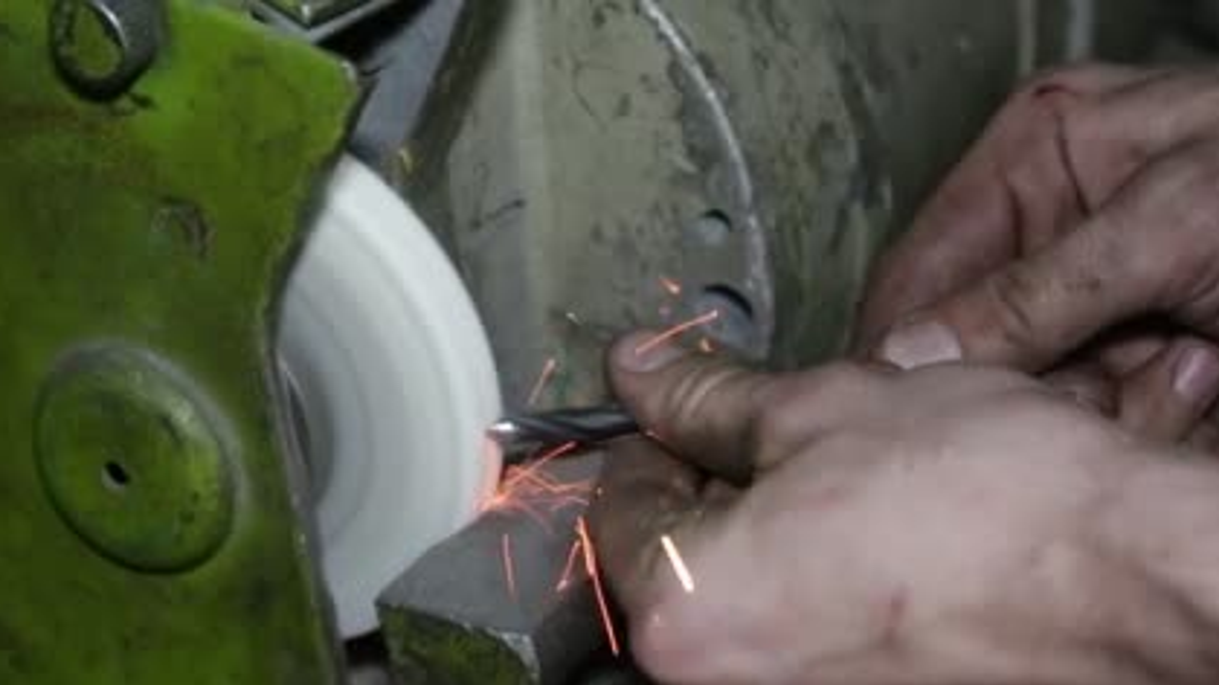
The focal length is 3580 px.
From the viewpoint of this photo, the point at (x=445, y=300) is 77.6 cm away.
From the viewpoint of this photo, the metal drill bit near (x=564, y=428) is 81.2 cm away.
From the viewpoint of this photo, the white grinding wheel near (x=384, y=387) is 78.5 cm away.
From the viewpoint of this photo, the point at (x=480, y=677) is 76.3 cm away.
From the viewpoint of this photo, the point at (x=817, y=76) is 84.0 cm away.
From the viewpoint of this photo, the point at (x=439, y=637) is 76.2 cm away.
